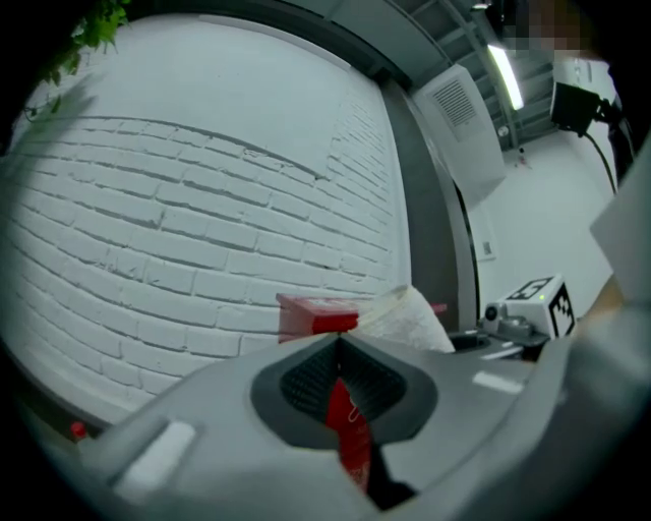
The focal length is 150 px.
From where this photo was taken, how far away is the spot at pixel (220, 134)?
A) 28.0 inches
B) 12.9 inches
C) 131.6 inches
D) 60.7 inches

B

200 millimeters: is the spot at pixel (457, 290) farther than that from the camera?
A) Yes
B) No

A

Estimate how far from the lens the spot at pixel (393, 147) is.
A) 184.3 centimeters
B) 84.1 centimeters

B

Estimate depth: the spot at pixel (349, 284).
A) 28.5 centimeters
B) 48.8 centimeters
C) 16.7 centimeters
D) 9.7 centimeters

B

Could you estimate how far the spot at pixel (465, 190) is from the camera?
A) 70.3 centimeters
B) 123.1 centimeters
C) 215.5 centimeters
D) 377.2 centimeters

C

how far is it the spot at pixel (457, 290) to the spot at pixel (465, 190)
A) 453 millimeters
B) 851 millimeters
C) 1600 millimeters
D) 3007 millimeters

D

